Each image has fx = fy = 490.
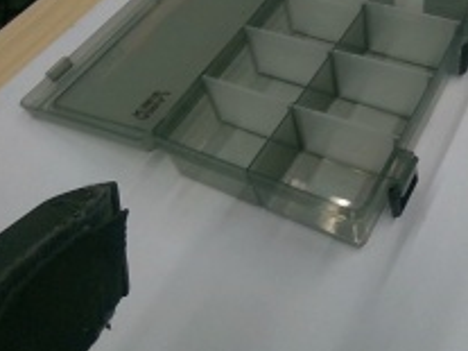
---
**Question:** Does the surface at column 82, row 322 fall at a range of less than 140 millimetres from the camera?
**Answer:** yes

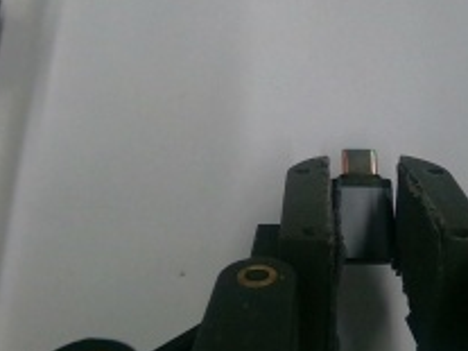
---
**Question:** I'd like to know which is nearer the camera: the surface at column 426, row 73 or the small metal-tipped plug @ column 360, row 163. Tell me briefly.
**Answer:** The small metal-tipped plug @ column 360, row 163, it seems.

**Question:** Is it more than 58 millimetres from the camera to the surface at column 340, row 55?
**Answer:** yes

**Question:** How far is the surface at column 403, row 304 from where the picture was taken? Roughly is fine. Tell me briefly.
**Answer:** About 115 millimetres from the camera.

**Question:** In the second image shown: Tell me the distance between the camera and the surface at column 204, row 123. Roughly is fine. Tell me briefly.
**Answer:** Estimated at 135 millimetres.

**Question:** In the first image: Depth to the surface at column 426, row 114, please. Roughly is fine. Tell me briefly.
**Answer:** Maybe 282 millimetres.

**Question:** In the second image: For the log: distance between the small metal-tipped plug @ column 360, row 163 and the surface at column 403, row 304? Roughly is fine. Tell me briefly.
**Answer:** Estimated: 42 millimetres.

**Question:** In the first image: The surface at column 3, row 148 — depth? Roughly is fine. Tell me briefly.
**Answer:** 375 millimetres or so.

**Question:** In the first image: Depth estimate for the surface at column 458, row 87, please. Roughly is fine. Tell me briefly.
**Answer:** About 303 millimetres from the camera.

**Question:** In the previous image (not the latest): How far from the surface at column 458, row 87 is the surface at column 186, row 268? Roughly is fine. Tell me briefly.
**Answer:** Somewhere around 205 millimetres.

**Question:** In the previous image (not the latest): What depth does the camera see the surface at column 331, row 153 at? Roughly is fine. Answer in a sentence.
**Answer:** I'd estimate 286 millimetres.

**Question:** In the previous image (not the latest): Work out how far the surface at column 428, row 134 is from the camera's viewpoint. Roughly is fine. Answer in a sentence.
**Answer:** I'd say 289 millimetres.

